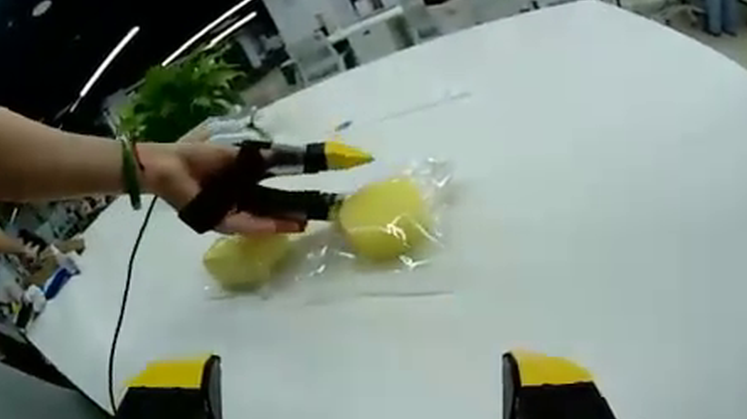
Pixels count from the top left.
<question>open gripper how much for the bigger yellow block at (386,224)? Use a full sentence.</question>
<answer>A gripper closing on the bigger yellow block at (386,224) needs an opening of about 7.4 cm.</answer>
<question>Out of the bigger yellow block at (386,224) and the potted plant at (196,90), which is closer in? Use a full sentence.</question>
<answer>Between the bigger yellow block at (386,224) and the potted plant at (196,90), the one that comes first in depth is the bigger yellow block.</answer>
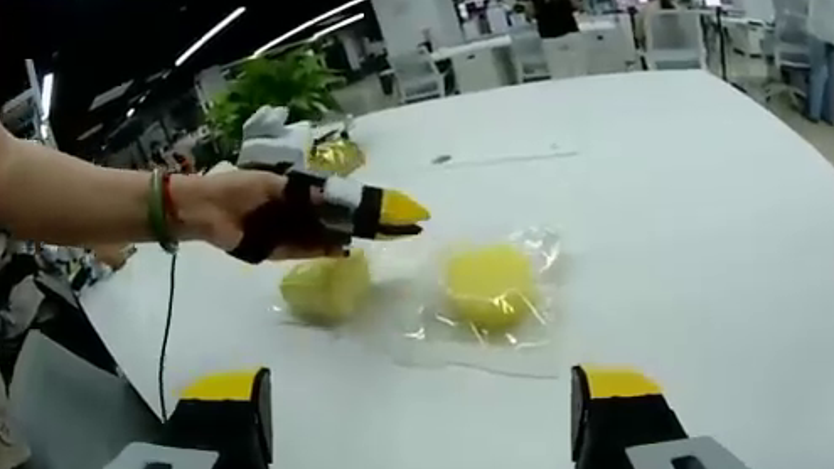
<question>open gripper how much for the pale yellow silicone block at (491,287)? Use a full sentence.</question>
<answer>A gripper closing on the pale yellow silicone block at (491,287) needs an opening of about 7.6 cm.</answer>
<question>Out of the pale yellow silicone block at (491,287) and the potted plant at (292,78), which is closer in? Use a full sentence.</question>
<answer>Between the pale yellow silicone block at (491,287) and the potted plant at (292,78), the one that comes first in depth is the pale yellow silicone block.</answer>
